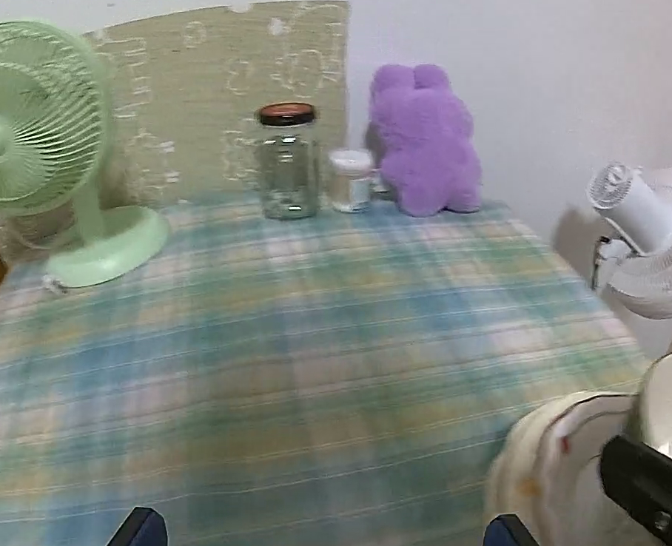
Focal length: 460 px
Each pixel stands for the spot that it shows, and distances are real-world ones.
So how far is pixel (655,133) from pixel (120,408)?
Roughly 1000 mm.
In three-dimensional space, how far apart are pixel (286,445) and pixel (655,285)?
Roughly 662 mm.
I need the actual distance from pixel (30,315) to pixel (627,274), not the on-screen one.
Roughly 885 mm.
